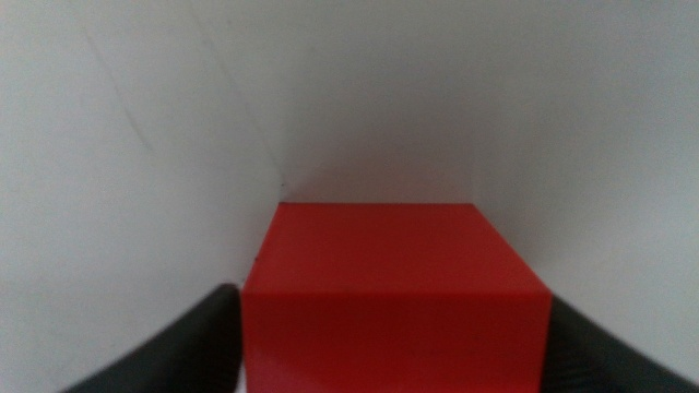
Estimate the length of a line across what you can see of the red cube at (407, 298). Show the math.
True size ≈ 5.5 cm
Edge pixels: (241, 298), (551, 298)
Apparent size = 551 - 241 = 310 px
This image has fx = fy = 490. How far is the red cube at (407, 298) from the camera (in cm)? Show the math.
Distance from the camera = focal length · true size / apparent size = 490 · 5.5 / 310 = 8.7 cm
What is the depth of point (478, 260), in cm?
10.0
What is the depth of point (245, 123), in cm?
11.6
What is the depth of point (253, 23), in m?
0.110
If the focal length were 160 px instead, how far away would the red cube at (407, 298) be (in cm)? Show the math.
Distance from the camera = focal length · true size / apparent size = 160 · 5.5 / 310 = 2.8 cm
